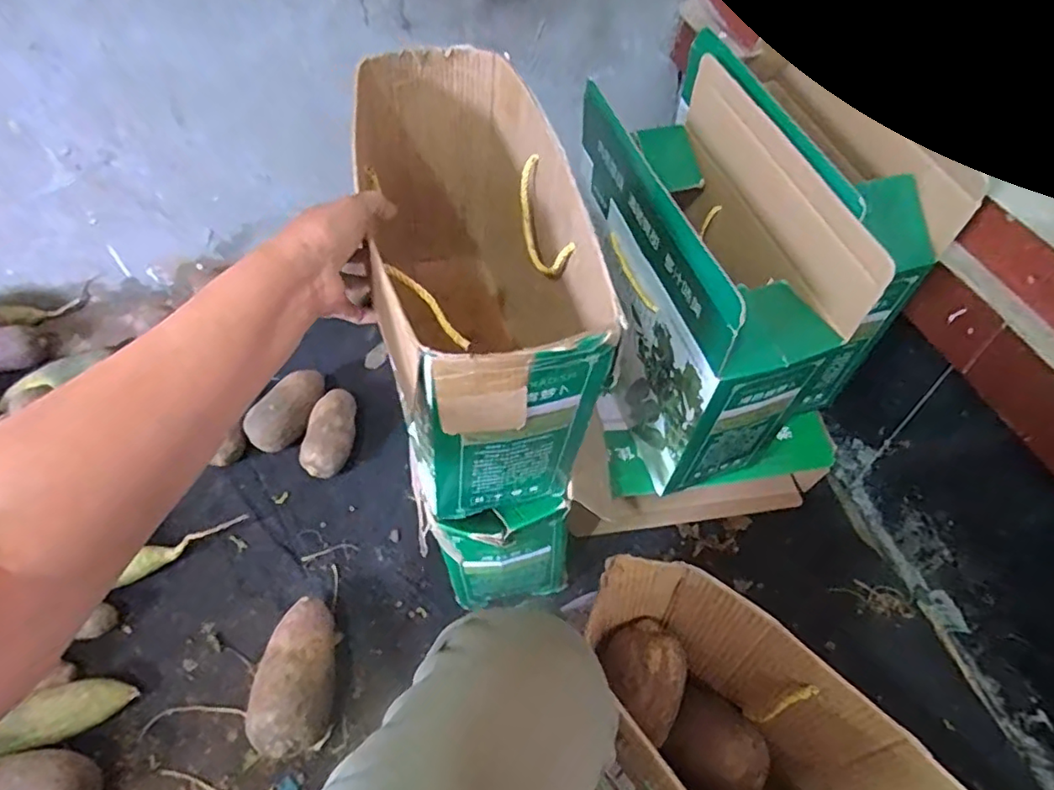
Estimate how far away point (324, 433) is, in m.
0.892
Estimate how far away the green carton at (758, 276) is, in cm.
69.7
